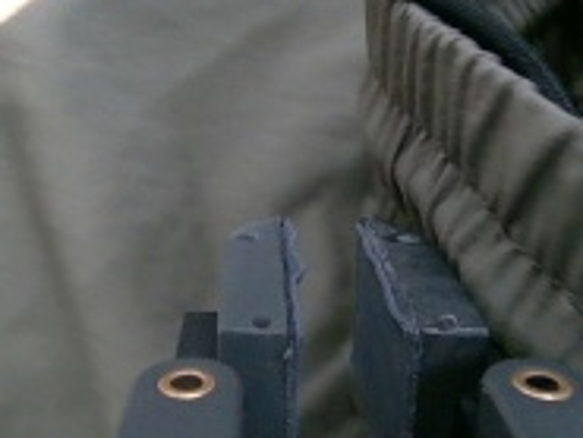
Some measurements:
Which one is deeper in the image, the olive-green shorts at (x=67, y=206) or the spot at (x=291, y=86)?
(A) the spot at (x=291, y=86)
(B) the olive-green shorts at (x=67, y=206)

A

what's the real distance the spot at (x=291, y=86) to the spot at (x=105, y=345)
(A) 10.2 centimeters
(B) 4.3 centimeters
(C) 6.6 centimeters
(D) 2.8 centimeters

A

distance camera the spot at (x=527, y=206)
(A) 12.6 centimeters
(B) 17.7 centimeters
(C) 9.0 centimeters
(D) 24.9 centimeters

C

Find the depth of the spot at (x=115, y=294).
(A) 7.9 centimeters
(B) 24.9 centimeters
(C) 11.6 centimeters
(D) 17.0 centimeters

D

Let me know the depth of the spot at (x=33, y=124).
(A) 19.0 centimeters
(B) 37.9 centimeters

A

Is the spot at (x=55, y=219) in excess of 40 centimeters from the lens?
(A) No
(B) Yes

A

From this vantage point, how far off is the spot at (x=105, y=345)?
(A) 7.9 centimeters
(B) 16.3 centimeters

B

